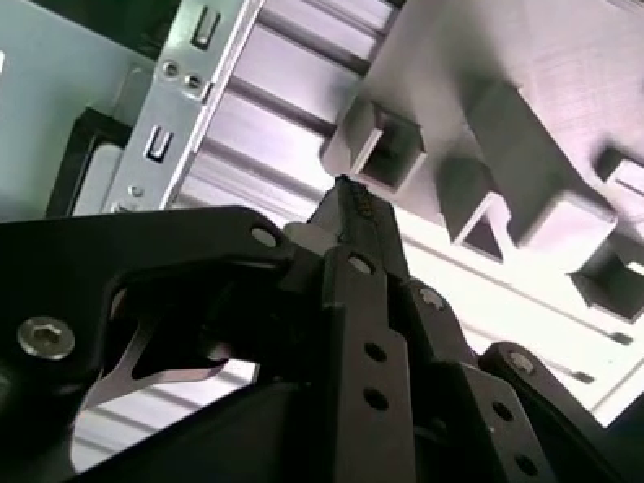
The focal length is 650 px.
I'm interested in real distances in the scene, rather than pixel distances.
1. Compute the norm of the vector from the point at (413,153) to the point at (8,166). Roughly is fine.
It's about 19 centimeters.
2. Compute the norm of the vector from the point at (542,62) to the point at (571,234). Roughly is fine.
It's about 14 centimeters.
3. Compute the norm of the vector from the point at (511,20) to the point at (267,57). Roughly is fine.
It's about 13 centimeters.
